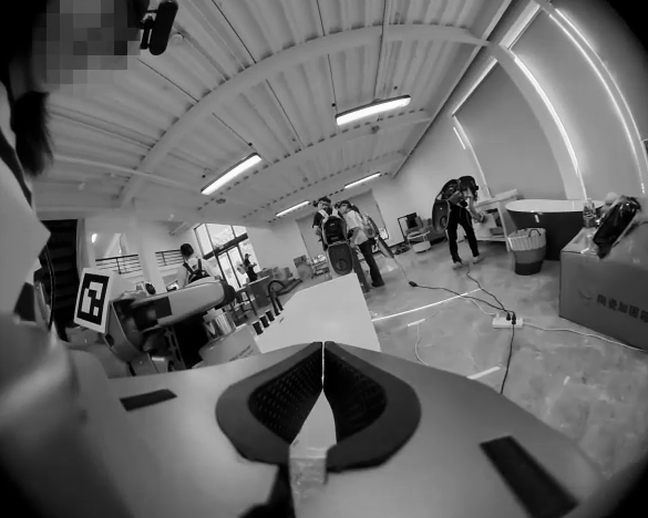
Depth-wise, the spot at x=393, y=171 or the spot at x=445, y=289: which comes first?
the spot at x=445, y=289
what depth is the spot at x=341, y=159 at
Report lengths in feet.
approximately 12.5 feet
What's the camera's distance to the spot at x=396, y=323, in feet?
approximately 4.9 feet
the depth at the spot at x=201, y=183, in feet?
approximately 8.1 feet
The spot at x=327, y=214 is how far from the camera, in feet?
approximately 7.4 feet
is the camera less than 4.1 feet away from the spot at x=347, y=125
no
